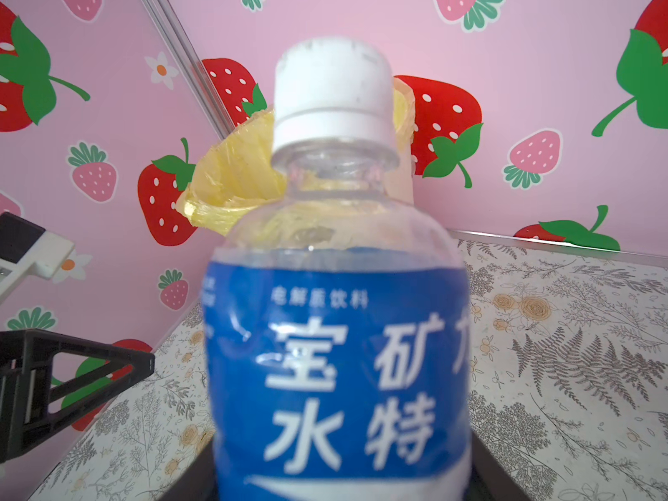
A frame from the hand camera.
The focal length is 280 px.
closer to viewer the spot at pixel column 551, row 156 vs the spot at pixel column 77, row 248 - the spot at pixel column 551, row 156
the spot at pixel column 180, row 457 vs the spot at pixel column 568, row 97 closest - the spot at pixel column 568, row 97
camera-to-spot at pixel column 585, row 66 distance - 13 inches
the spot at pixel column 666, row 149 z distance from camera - 13 inches
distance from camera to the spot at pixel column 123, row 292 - 23 inches
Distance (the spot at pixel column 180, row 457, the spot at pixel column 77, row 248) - 15 inches
